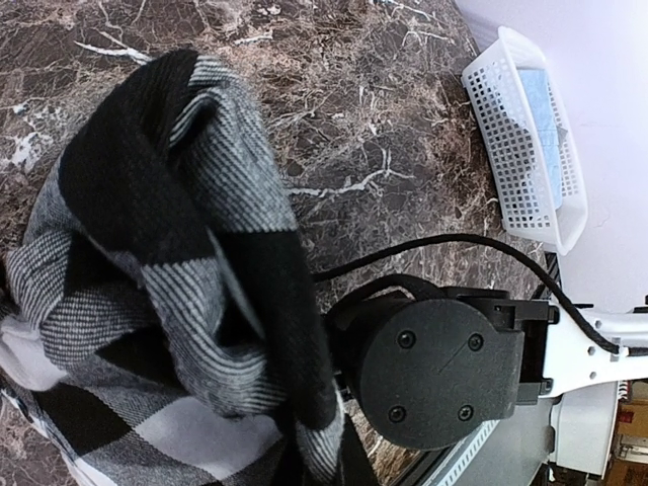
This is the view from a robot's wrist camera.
<question>Depth reading at the shirt at column 153, row 254?</question>
<answer>6.5 centimeters</answer>
<question>what depth is the spot at column 114, row 27 at</question>
<answer>21.1 centimeters</answer>
<question>is the spot at column 554, row 208 more distant from the lens than the spot at column 481, row 418</question>
<answer>yep</answer>
<question>How far into the scene is the spot at column 582, row 263, counting from the camera?</question>
<answer>62.9 centimeters</answer>
